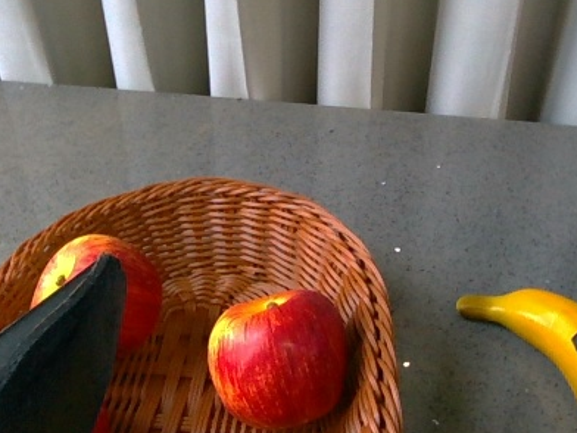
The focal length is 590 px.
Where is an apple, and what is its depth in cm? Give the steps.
Location: (277, 351)
Endpoints: (213, 378), (346, 345)
Size in the image = sqrt((346 - 213)^2 + (378 - 345)^2) = 137 px
Actual size ≈ 7.0 cm
Depth = focal length * actual size / size in the image = 590 * 7.0 / 137 = 30.1 cm
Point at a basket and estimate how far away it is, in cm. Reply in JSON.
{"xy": [227, 240], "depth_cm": 43.4}
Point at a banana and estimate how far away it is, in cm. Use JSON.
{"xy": [542, 317], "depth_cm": 38.3}
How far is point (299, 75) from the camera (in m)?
0.711
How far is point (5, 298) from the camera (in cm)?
34.8
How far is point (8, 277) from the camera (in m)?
0.352
